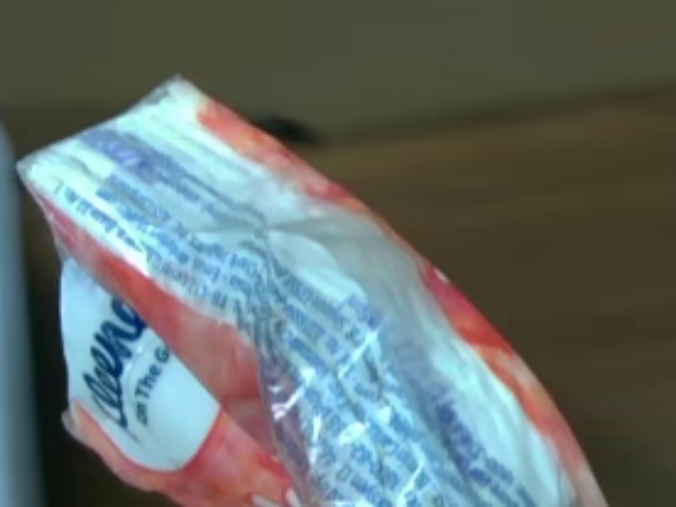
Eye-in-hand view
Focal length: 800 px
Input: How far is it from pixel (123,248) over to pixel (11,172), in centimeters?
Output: Estimated: 9.1 centimeters.
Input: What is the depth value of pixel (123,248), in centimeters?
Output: Roughly 9.0 centimeters from the viewpoint.
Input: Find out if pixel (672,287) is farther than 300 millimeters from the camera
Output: no
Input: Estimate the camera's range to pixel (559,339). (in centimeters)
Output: Approximately 23.9 centimeters.
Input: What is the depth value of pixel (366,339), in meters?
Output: The depth is 0.080 meters.
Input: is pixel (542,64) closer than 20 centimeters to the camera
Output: no
